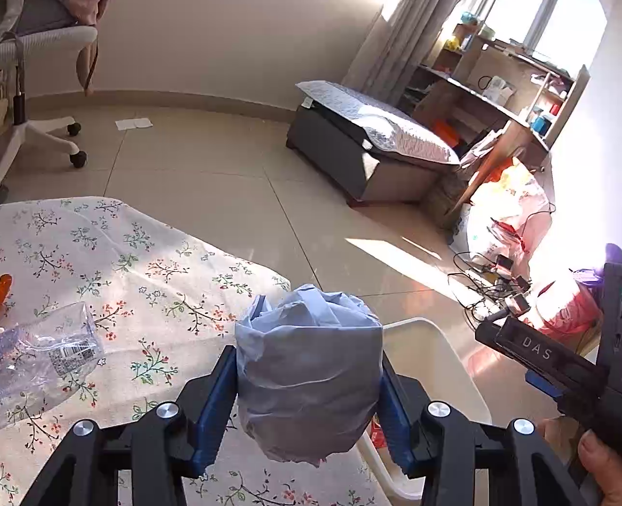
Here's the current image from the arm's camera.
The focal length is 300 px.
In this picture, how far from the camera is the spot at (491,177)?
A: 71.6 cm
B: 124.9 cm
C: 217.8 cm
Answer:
B: 124.9 cm
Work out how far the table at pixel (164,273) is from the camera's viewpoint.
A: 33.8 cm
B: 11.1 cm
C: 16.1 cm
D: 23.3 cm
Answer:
A: 33.8 cm
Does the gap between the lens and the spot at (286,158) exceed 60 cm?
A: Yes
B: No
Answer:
A: Yes
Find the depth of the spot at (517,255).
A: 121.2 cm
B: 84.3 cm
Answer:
A: 121.2 cm
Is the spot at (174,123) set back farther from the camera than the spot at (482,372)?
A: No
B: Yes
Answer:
B: Yes
